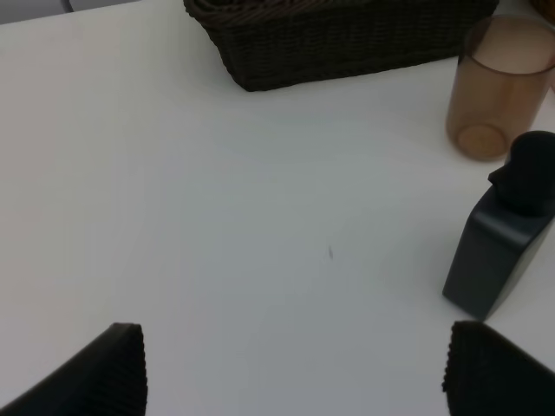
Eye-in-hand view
- the dark basket seen at (347, 39) vs the pump bottle seen at (507, 233) closest: pump bottle
- the point at (79, 216) distance from lens (cm): 41.4
- measured distance the dark basket seen at (347, 39) to the pump bottle seen at (507, 233) (cm): 25.2
- farther of the point at (195, 26) and the point at (211, 217): point at (195, 26)
- camera distance difference the point at (414, 385) vs the point at (507, 399) (cm): 23.4
- depth reading for the point at (362, 217) (cm): 40.7
